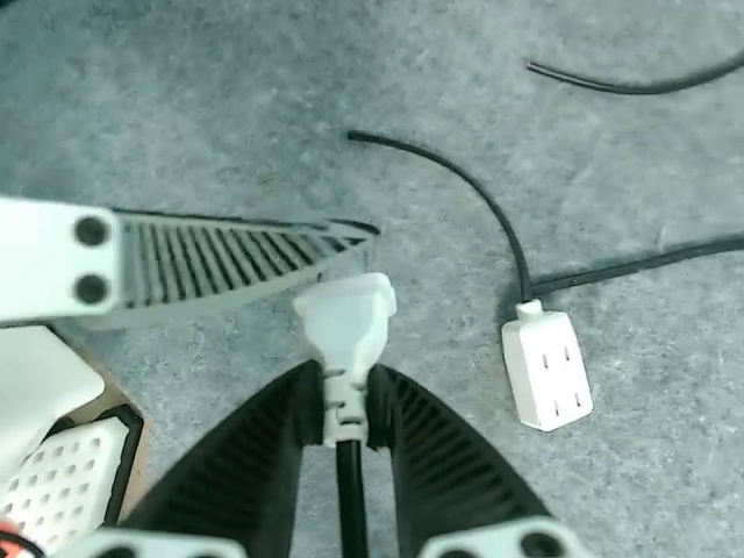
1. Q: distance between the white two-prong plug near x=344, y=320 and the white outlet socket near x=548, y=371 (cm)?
~12.5 cm.
